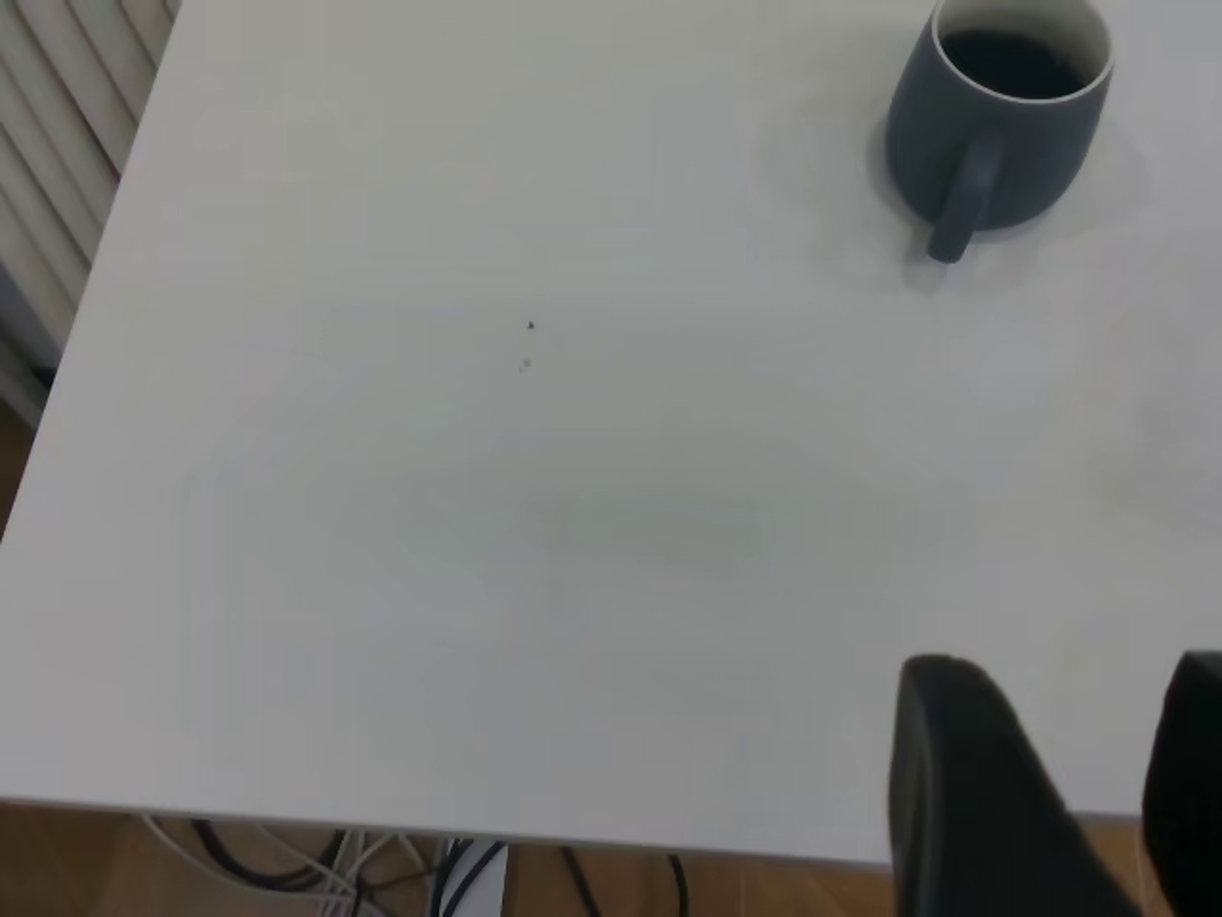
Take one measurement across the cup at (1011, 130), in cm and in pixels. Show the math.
Actual span ≈ 9.0 cm
Endpoints: (899, 85), (1083, 159)
Span in pixels = √((1083 - 899)² + (159 - 85)²) = 198 px
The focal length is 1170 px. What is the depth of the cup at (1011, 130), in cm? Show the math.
Depth = focal length × actual span / span in pixels = 1170 × 9.0 / 198 = 53.2 cm
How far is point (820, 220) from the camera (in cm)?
57.2
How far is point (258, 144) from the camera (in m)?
0.605
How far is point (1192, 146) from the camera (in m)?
0.583
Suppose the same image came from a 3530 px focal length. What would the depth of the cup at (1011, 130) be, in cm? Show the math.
Depth = focal length × actual span / span in pixels = 3530 × 9.0 / 198 = 160.5 cm
